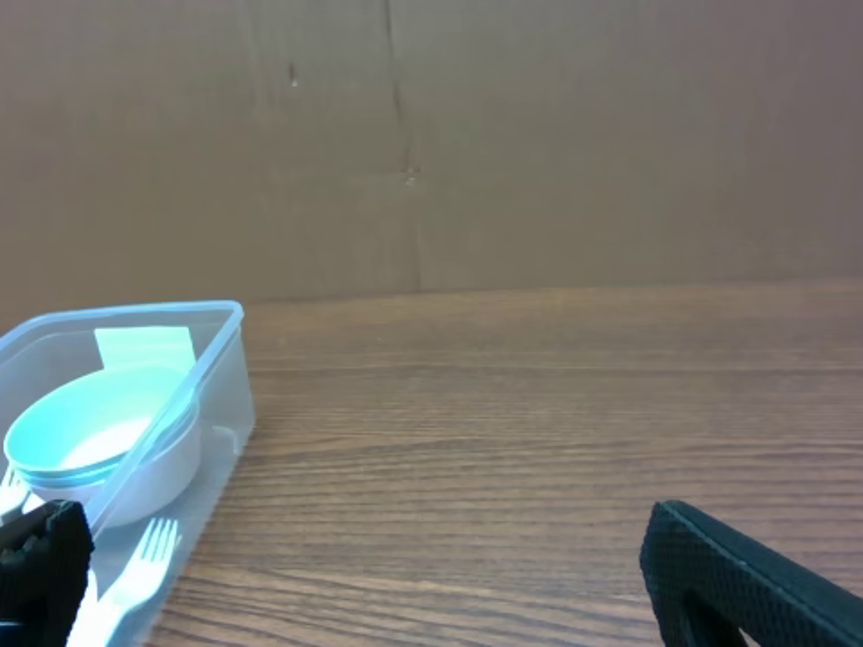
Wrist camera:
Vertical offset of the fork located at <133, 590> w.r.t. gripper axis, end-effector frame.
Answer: 18.9 cm down
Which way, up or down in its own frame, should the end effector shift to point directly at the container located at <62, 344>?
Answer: down
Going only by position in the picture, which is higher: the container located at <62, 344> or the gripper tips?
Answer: the container located at <62, 344>
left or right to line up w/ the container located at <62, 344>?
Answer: left
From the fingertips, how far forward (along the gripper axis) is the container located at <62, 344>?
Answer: 33.5 cm
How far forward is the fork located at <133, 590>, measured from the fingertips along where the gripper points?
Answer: 15.0 cm
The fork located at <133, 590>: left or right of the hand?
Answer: left
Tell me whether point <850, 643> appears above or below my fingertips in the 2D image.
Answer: below
